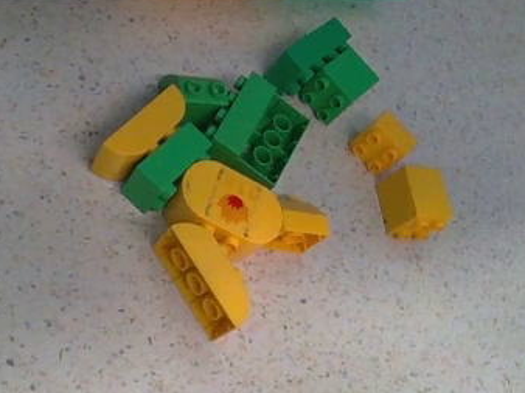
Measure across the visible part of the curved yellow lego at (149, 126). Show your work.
Actual span ≈ 6.8 cm
Endpoints: (98, 176), (182, 95)
Apparent span = √((182 - 98)² + (176 - 95)²) = 117 px
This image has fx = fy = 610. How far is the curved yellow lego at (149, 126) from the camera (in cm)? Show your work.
Distance from the camera = focal length × actual span / apparent span = 610 × 6.8 / 117 = 35.5 cm
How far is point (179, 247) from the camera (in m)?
0.33
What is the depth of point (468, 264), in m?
0.44
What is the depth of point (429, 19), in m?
0.53
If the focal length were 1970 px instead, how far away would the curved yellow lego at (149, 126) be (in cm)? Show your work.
Distance from the camera = focal length × actual span / apparent span = 1970 × 6.8 / 117 = 114.5 cm
